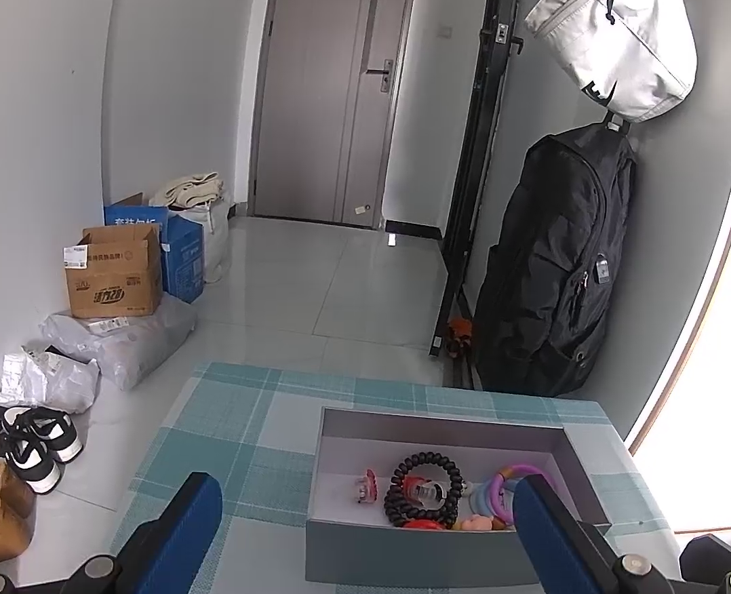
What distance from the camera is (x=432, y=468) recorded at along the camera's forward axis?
277 millimetres

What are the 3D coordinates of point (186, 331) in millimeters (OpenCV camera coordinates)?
(-537, 90, 1172)

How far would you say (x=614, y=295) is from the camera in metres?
0.557

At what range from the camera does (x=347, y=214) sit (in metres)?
2.602

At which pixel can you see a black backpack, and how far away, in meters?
(556,275), 0.536 meters

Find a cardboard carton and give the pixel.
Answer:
(115,275)

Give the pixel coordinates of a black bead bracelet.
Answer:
[426,490]

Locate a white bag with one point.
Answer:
(624, 31)

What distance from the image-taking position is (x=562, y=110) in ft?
2.725

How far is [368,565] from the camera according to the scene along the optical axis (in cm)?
19.3

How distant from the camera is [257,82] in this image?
225.1 centimetres

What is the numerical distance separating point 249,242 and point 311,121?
873mm

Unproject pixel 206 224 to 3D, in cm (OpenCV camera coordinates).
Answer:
(-57.9, -28.2, 145.4)

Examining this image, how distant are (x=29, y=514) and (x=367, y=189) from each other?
236.3 cm

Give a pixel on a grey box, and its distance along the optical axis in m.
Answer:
(420,560), 0.192 m

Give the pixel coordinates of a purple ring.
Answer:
[504, 486]

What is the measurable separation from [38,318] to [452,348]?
1222mm

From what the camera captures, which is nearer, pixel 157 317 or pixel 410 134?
pixel 157 317

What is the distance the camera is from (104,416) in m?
0.841

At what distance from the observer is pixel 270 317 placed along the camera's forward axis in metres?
1.399

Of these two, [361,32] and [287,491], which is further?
[361,32]

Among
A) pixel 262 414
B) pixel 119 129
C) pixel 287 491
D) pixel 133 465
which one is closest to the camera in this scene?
pixel 287 491

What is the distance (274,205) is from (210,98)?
2.899ft
